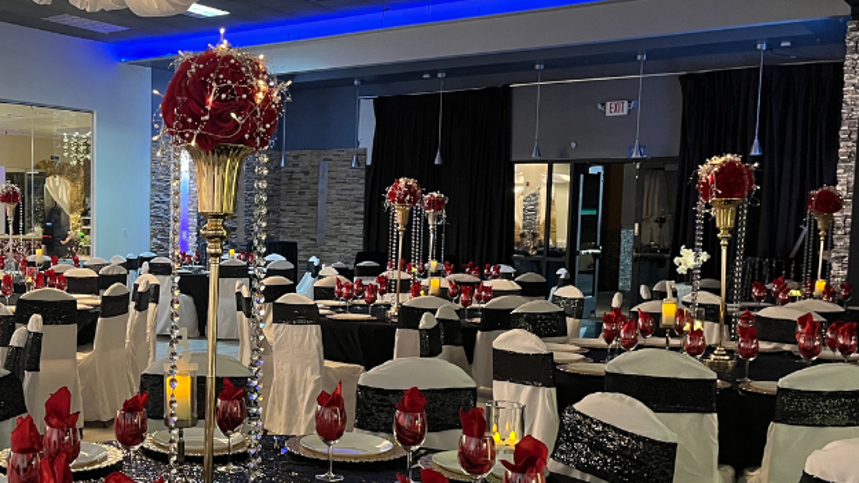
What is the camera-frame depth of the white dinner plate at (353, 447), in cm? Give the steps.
Edge pixels: (300, 445), (395, 445)
Physical size parallel to the image plane ≈ 26.2 cm
Apparent size = 395 − 300 = 95 px
Focal length ≈ 990 px
Distance = focal length × physical size / apparent size = 990 × 26.2 / 95 = 273.0 cm
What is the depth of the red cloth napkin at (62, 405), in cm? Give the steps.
Edge pixels: (61, 387), (61, 429)
Physical size parallel to the image plane ≈ 8.4 cm
Apparent size = 429 − 387 = 42 px
Distance = focal length × physical size / apparent size = 990 × 8.4 / 42 = 198.0 cm
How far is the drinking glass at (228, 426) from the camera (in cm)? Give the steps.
Edge pixels: (229, 389), (229, 474)
Physical size parallel to the image plane ≈ 19.7 cm
Apparent size = 474 − 389 = 85 px
Distance = focal length × physical size / apparent size = 990 × 19.7 / 85 = 229.4 cm
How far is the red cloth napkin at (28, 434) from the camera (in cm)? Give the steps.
Edge pixels: (26, 413), (26, 453)
Physical size parallel to the image plane ≈ 7.1 cm
Apparent size = 453 − 413 = 40 px
Distance = focal length × physical size / apparent size = 990 × 7.1 / 40 = 175.7 cm
